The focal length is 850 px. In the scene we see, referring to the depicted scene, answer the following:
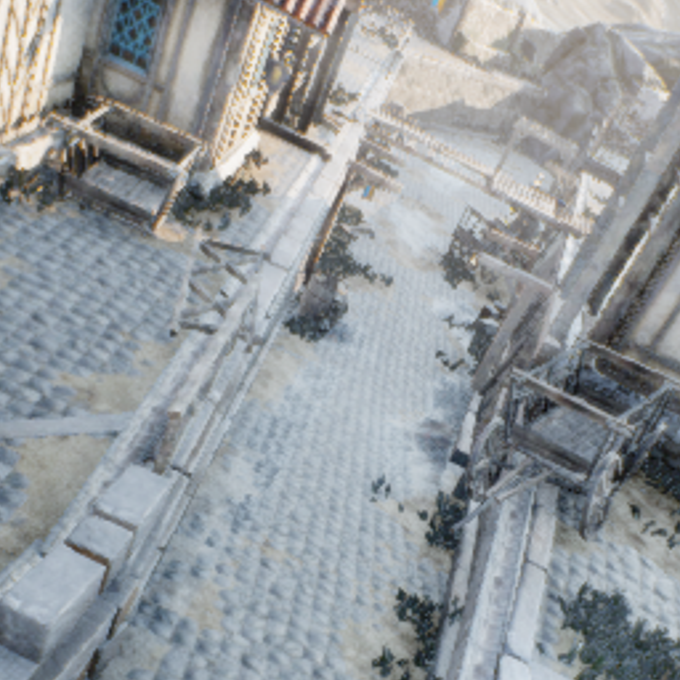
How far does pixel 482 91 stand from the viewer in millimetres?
49050

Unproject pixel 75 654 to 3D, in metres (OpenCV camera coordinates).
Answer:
(-1.99, 2.42, 6.31)

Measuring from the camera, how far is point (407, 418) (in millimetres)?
18013

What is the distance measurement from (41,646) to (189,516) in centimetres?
484

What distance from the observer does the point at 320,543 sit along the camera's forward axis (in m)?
11.4

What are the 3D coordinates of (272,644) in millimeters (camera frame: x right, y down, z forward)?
(-715, 3324, 8870)

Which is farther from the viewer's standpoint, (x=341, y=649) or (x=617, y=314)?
(x=617, y=314)

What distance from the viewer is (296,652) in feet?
29.2

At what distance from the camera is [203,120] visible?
14963 mm

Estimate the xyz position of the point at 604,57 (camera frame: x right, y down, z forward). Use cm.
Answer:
(1638, -1674, 5414)

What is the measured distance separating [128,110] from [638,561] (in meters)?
10.3

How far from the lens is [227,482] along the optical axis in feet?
39.4

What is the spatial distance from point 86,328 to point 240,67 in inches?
246

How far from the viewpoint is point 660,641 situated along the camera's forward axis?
9149 millimetres

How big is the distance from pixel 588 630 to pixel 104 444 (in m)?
5.47

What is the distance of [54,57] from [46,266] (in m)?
4.12

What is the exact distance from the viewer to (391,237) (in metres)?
29.1

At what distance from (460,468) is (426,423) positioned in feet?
6.45

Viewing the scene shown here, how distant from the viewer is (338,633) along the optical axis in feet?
31.3
